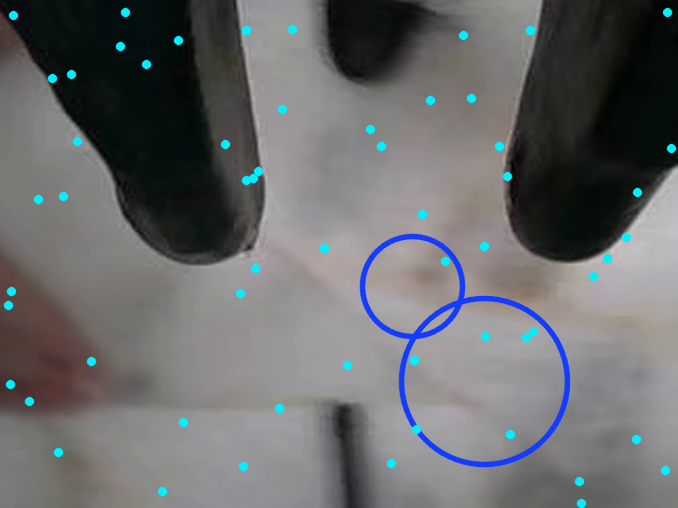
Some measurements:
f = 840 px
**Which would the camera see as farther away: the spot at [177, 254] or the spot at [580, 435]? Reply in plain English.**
The spot at [580, 435].

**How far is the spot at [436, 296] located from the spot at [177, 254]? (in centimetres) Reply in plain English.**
Estimated: 52.9 centimetres.

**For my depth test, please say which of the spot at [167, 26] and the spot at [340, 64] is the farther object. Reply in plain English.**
The spot at [340, 64], by depth.

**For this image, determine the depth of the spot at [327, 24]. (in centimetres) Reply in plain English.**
Depth: 58.6 centimetres.

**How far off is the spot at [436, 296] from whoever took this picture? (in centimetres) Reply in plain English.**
61.3 centimetres.

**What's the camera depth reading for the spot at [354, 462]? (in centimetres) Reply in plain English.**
Looks like 61.2 centimetres.

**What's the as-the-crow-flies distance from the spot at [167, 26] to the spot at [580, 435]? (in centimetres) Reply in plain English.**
Roughly 62.1 centimetres in a straight line.

